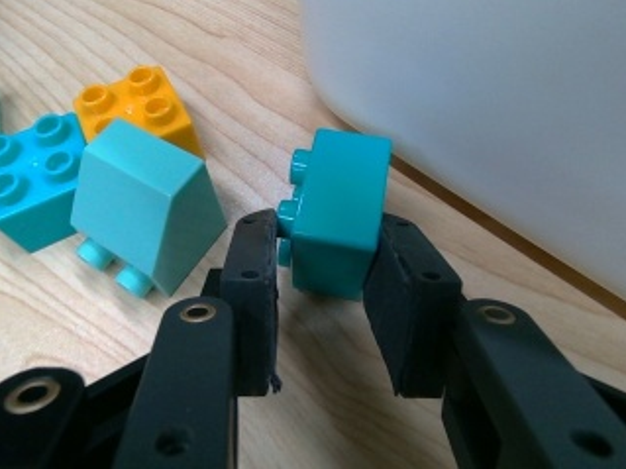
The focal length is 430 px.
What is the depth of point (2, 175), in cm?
12.1
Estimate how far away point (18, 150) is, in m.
0.129
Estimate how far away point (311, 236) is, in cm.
8.5
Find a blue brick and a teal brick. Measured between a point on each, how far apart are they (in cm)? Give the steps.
Blue brick: pixel (30, 159), depth ≈ 12.6 cm
Teal brick: pixel (330, 214), depth ≈ 8.8 cm
Difference across the image ≈ 8.7 cm
Depth difference = 12.6 - 8.8 = 3.8 cm
Distance = √(difference across the image² + depth difference²) = √(8.7² + 3.8²) = 9.5 cm
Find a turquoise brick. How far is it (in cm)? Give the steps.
Pixel: (148, 216)
Edges: (81, 169), (205, 252)
Size in pixels = √((205 - 81)² + (252 - 169)²) = 149 px
Actual size ≈ 4.0 cm
Depth = focal length × actual size / size in pixels = 430 × 4.0 / 149 = 11.5 cm
